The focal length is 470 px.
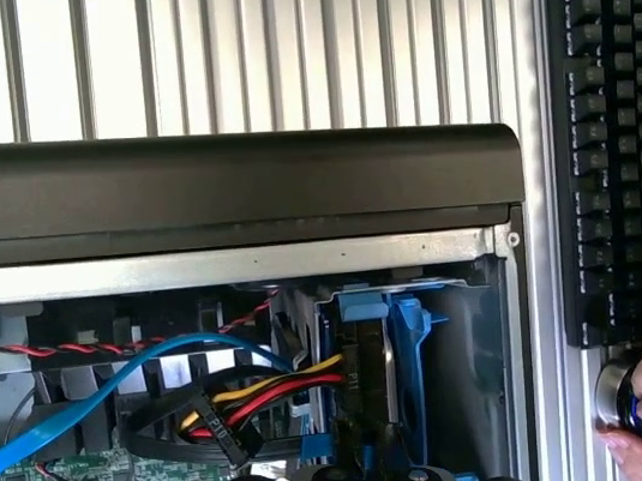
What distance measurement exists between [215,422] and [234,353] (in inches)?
3.24

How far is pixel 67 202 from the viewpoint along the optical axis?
5.50 inches

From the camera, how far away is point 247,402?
13.5 cm

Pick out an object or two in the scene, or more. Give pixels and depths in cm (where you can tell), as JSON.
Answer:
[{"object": "cables", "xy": [268, 400]}, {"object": "disk", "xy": [367, 361], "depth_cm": 17.3}]

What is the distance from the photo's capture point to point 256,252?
0.149 meters

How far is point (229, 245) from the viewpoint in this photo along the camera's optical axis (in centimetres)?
14.9

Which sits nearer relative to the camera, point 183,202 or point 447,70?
point 183,202

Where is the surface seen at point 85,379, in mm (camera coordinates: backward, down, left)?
(-205, 61, 103)

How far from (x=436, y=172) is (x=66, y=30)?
0.268m

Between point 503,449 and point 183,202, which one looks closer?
point 183,202

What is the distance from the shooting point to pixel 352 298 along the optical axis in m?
0.169

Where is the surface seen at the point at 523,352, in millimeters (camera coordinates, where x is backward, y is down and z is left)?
(-166, 40, -73)

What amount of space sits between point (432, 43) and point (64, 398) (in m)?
0.317

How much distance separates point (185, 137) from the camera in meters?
0.153

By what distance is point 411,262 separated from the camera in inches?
6.21

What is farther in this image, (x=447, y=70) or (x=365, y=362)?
(x=447, y=70)

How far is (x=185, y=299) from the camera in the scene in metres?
0.209

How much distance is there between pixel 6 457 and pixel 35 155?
0.108 meters
